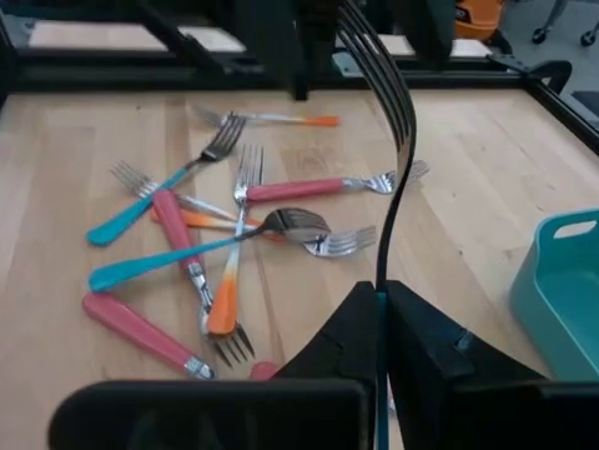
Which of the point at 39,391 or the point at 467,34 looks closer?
the point at 39,391

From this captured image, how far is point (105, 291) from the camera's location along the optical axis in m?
0.31

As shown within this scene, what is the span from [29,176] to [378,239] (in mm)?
322

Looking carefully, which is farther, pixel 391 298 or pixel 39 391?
pixel 39 391

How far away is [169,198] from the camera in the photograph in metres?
0.37

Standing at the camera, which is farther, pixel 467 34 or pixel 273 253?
pixel 467 34

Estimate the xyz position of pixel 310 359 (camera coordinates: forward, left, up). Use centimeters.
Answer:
(6.4, -0.2, -2.1)

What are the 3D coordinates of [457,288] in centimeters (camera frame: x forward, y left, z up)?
(34.1, -13.8, -5.5)

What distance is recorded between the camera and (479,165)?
46.6cm

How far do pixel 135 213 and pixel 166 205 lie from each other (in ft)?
0.09

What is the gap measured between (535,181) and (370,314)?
465 millimetres

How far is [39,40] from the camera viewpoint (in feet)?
1.71

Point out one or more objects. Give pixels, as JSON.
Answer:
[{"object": "teal-handled fork", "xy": [406, 135]}]

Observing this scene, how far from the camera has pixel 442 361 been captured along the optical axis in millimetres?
61

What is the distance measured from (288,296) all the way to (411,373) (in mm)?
252

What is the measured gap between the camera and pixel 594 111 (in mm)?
2294

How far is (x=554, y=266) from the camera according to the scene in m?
0.35

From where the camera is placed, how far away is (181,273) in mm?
330
